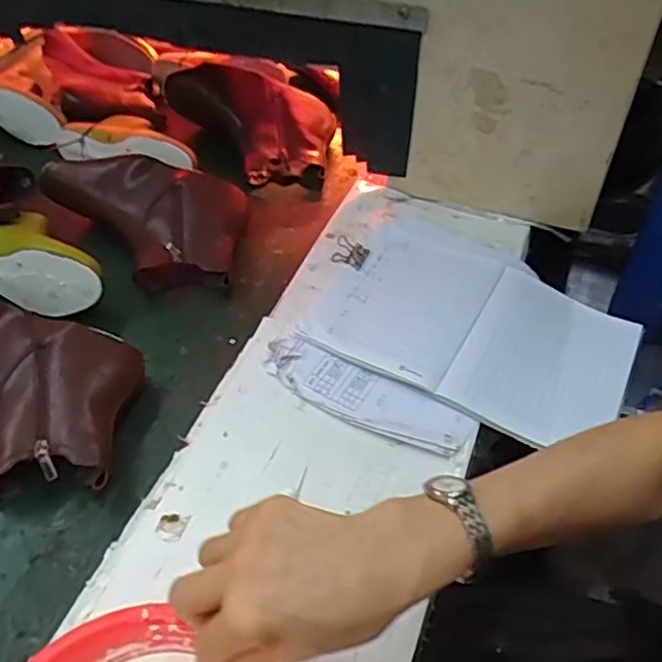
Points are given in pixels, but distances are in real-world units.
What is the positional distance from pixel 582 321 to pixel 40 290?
58.8cm

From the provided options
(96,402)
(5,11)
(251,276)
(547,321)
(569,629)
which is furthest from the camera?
(5,11)

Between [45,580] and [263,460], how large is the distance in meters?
0.198

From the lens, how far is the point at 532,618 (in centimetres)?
50.3

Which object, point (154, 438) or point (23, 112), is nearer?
point (154, 438)

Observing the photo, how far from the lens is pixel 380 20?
2.168 ft

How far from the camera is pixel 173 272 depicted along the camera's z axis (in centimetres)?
72.3

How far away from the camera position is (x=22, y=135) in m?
0.984

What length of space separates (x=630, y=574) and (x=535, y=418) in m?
0.201

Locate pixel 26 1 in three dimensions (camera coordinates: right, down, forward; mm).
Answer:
(-404, -437, 835)

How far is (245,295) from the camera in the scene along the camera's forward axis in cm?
72.6

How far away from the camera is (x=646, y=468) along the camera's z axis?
0.380 m

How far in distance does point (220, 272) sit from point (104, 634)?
418 mm

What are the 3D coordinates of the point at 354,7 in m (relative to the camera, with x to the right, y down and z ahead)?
(0.024, -0.337, 0.657)

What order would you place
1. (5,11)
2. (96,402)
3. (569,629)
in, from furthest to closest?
(5,11), (96,402), (569,629)

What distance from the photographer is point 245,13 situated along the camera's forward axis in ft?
2.364

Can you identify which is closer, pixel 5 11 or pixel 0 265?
pixel 0 265

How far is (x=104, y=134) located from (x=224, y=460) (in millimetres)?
545

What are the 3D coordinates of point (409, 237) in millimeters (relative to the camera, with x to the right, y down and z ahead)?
(93, -110, 744)

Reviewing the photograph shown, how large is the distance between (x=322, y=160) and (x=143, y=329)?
34.9 cm

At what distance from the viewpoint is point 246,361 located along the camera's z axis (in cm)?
62.0

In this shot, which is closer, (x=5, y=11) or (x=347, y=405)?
(x=347, y=405)

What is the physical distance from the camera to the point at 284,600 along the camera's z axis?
311 millimetres
